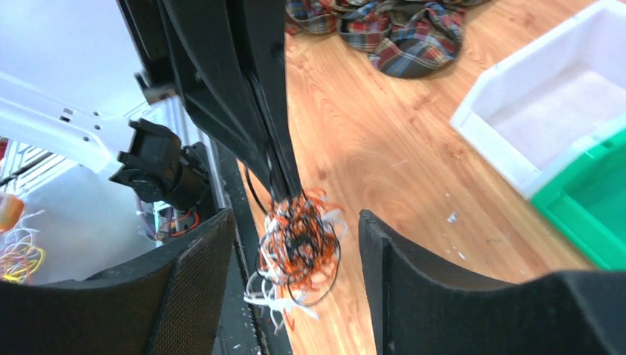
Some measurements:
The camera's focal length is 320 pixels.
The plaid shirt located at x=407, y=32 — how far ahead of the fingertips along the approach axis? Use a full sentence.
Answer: Moving straight along its axis, the tool tip reaches the level of the plaid shirt located at x=407, y=32 after 0.380 m.
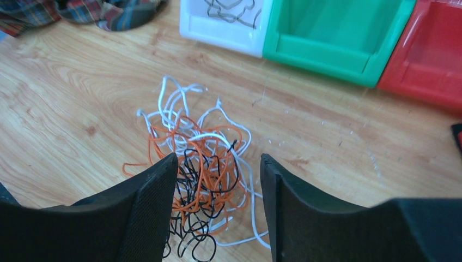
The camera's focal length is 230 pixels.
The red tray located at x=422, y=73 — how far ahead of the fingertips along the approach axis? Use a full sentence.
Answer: Moving straight along its axis, the tool tip reaches the level of the red tray located at x=422, y=73 after 0.088 m.
